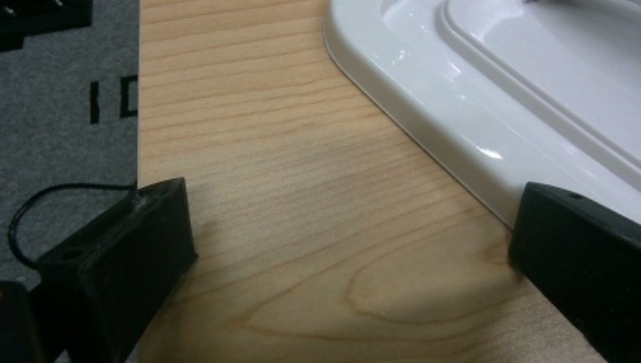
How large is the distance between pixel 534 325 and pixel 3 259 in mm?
982

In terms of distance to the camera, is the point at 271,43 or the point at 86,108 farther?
the point at 86,108

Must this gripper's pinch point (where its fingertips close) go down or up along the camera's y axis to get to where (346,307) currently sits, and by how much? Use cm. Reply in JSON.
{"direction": "down", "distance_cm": 2.8}

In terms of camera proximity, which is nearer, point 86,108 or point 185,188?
point 185,188

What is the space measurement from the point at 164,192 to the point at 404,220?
2.72 inches

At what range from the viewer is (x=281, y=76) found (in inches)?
5.02

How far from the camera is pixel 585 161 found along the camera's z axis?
11.1cm

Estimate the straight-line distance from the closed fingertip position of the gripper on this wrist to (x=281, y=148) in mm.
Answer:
30

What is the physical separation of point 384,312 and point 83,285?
71 millimetres

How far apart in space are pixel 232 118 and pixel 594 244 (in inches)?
4.24

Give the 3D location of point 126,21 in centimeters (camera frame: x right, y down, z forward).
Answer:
(-61.5, -50.6, 102.9)

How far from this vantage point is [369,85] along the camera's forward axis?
120 mm

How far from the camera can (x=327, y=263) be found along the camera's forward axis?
0.098 m

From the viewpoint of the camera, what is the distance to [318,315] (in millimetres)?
91

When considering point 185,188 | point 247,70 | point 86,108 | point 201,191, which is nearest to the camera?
point 185,188

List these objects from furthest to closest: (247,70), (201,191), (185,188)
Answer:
(247,70), (201,191), (185,188)

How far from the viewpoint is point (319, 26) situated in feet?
0.458

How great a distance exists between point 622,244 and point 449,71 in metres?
0.085

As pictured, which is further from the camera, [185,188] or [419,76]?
[419,76]

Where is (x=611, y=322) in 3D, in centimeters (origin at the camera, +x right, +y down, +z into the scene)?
(5.4, 2.6, 6.1)

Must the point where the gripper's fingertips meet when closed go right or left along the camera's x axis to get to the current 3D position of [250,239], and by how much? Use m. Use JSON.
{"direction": "left", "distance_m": 0.031}

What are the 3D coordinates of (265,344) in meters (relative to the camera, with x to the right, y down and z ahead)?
(-0.015, 0.044, 0.088)

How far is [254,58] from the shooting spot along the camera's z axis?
13.1 centimetres

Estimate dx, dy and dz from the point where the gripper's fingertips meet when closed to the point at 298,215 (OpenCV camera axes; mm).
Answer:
(-17, 3, -10)

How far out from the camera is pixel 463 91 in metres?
0.109

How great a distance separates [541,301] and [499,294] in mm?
12

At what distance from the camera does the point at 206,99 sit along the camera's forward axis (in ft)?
0.403
